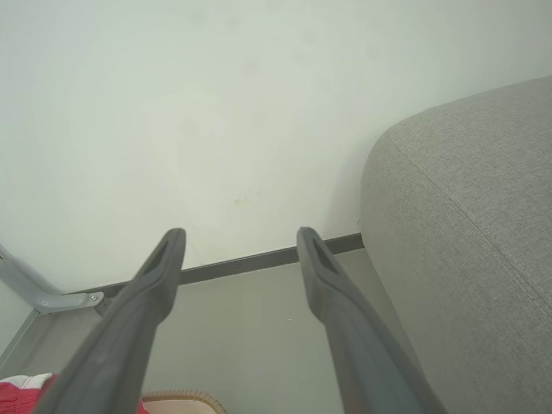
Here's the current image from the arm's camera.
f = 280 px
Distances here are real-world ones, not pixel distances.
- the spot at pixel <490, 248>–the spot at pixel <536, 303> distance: 2.1 inches.
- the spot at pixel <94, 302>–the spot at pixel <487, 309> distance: 31.9 inches.
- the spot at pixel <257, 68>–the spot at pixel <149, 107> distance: 7.8 inches.
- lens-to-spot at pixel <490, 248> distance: 9.3 inches.
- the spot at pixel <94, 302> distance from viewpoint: 26.8 inches.
